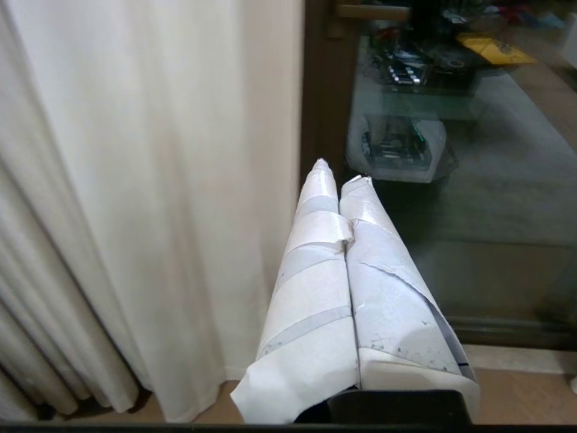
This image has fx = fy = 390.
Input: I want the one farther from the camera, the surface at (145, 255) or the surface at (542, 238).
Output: surface at (542, 238)
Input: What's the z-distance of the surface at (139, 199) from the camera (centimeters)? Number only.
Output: 68.6
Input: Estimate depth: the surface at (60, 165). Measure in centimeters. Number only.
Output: 64.8
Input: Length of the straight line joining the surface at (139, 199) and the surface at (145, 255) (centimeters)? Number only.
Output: 12.5
